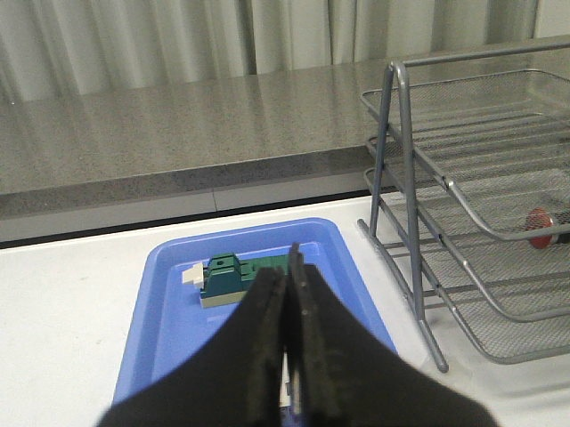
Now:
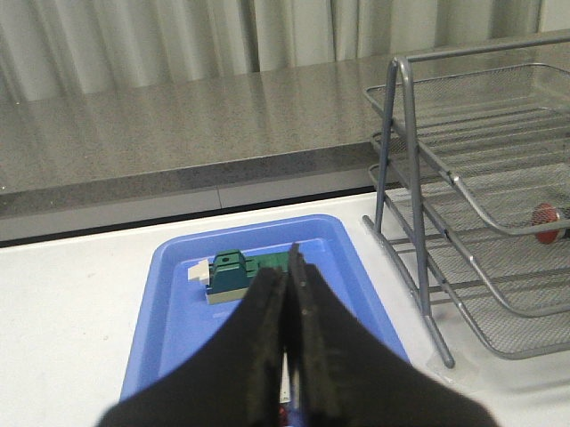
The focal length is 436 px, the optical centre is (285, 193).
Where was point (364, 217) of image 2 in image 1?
[359, 221]
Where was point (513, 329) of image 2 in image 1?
[507, 334]
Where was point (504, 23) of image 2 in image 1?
[500, 29]
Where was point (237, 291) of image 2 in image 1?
[231, 295]
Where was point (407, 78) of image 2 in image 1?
[403, 83]
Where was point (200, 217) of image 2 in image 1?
[195, 220]
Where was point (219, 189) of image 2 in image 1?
[214, 191]
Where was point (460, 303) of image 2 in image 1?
[454, 308]
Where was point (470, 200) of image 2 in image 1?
[465, 205]
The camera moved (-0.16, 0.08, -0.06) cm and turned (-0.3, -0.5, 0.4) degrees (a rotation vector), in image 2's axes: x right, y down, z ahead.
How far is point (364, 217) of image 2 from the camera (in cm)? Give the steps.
In image 1: (359, 221)
Lens distortion: small
With the camera's turn undone = (359, 221) rotated by (0.3, 0.5, -0.4) degrees = (363, 218)
Parallax in x = 363 - 364 = -1 px, too small to triangulate
Depth ~ 65.7 cm
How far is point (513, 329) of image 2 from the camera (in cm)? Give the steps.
In image 1: (507, 334)
Lens distortion: small
With the camera's turn undone = (507, 334) rotated by (0.3, 0.5, -0.4) degrees = (512, 331)
Parallax in y = 331 - 329 = 2 px, too small to triangulate
Depth ~ 44.0 cm
